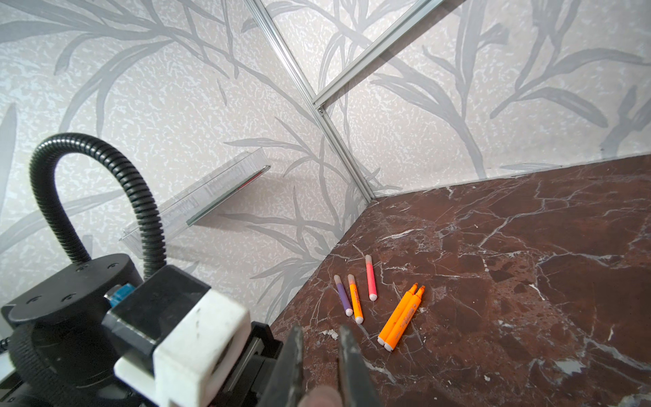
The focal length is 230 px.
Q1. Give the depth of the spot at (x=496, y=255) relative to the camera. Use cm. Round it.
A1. 38 cm

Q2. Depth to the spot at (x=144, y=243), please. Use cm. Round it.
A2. 11 cm

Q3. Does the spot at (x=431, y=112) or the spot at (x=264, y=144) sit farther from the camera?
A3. the spot at (x=264, y=144)

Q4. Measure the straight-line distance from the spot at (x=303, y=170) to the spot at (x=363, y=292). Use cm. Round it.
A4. 43 cm

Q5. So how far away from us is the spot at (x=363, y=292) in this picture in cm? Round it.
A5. 51 cm

